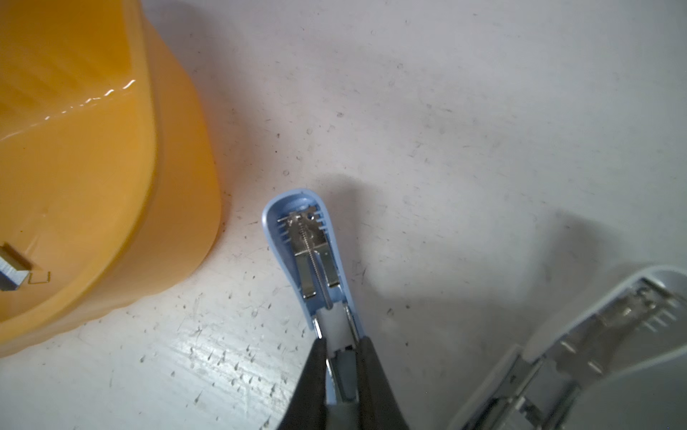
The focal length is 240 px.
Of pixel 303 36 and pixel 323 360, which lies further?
pixel 303 36

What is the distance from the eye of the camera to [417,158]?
14.2 cm

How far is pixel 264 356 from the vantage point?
0.12 metres

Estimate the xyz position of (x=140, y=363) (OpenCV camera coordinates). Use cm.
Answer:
(-10.7, 7.5, 12.8)

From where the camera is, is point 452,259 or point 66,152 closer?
point 452,259

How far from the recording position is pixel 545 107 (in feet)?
0.47

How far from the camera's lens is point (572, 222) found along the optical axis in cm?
12.7

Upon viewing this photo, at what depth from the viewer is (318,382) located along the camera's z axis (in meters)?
0.07

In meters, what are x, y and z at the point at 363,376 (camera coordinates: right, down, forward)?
(0.006, 0.047, 0.073)

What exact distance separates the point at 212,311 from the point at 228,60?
0.15 m

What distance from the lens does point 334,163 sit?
5.70 inches

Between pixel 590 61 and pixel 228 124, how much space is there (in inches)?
8.99

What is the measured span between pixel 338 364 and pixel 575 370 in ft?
0.31

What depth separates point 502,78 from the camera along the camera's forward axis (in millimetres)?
150

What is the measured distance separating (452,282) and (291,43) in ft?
0.58

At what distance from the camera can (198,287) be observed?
0.440 ft

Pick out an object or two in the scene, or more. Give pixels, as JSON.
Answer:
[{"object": "light-blue stapler", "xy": [308, 256]}]

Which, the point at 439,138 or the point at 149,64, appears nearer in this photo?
the point at 149,64
